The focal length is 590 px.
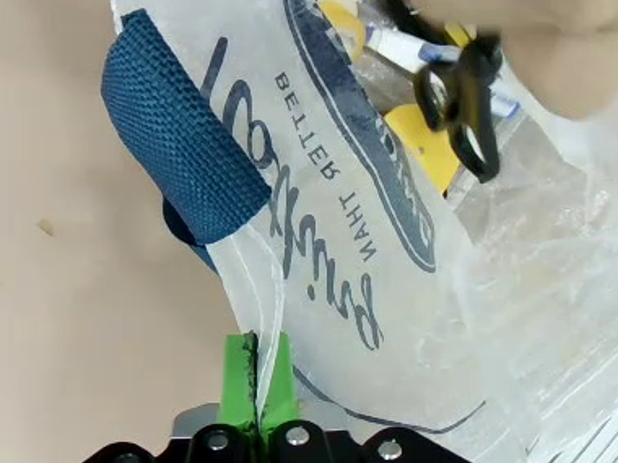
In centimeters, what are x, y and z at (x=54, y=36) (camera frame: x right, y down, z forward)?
(-16.5, -12.7, 34.4)

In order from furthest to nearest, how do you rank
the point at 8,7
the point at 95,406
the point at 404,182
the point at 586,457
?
the point at 586,457
the point at 95,406
the point at 8,7
the point at 404,182

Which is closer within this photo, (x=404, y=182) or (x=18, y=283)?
(x=404, y=182)

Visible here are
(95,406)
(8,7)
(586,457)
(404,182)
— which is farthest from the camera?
(586,457)

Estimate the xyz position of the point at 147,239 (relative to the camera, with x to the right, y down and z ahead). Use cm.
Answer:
(-10.5, 0.5, 37.1)

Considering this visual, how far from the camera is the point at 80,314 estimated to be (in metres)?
0.373

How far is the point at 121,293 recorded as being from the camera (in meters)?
0.374

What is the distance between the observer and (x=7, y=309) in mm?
366

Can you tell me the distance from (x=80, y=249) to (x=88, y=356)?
0.075 meters

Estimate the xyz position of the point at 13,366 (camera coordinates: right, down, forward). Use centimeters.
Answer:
(-20.7, 9.7, 37.2)

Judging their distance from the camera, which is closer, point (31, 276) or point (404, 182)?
point (404, 182)

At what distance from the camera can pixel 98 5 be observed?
1.132 ft

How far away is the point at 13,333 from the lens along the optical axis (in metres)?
0.369

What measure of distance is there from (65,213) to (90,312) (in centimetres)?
6.9

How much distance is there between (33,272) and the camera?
1.197 feet

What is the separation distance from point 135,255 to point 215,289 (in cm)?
5.7

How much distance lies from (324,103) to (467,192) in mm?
181

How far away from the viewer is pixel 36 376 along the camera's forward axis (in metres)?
0.375

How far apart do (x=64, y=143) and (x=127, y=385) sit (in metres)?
0.170

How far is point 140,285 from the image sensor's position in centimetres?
37.5

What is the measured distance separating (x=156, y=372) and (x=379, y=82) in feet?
0.794

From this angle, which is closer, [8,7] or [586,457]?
[8,7]

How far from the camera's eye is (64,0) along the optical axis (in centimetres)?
34.1
